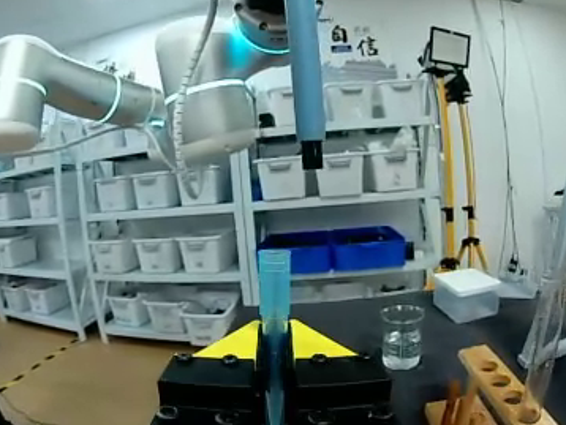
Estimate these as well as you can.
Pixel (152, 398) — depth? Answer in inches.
I'd estimate 57.2 in.
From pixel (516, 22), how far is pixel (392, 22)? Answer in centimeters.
My estimate is 128.6 cm.
